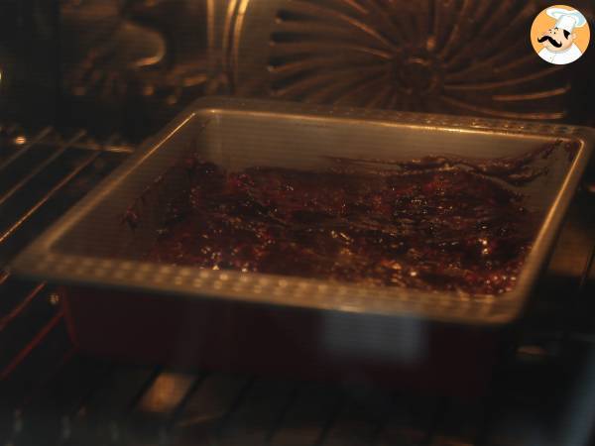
[request] I'm trying to tell which is farther from the camera, the spot at pixel column 383, row 202 or the spot at pixel column 145, row 292.
Options: the spot at pixel column 145, row 292 | the spot at pixel column 383, row 202
[reply] the spot at pixel column 383, row 202
[request] what's the real distance the spot at pixel column 582, row 219 to the spot at pixel column 223, row 227
Options: 3.3in | 8.1in | 2.1in | 5.2in
[reply] 8.1in
[request] If I'm looking through this camera, how far away is the dark red mixture?
Options: 44.4in | 28.2in | 18.0in
[reply] 28.2in
[request] distance the spot at pixel column 383, row 202 and the dark red mixture @ column 352, row 226
Options: 2.5in | 4.5in | 1.4in
[reply] 1.4in
[request] What distance is the spot at pixel column 223, row 227 from the camera at?
Options: 49.3in | 86.7in | 28.1in
[reply] 28.1in
[request] What's the distance from my viewpoint to the spot at pixel column 582, row 219?
Options: 63.4in | 30.2in | 14.4in
[reply] 30.2in
